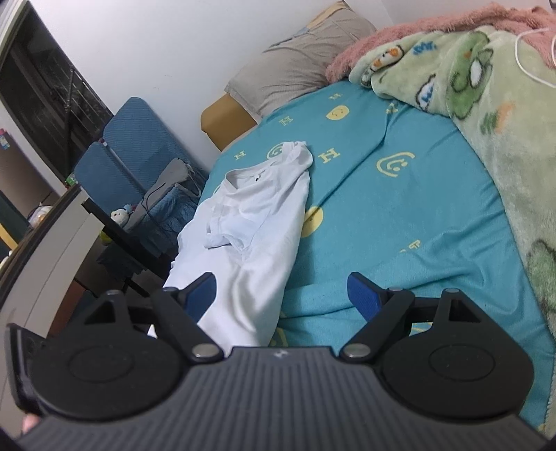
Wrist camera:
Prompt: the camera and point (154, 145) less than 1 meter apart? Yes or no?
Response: No.

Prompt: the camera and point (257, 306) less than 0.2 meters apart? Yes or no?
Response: No.

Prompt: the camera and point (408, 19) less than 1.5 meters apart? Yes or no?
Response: Yes.

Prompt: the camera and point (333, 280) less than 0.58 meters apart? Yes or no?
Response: Yes.

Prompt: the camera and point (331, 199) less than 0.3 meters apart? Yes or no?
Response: No.

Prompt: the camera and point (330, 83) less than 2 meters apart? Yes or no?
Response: Yes.

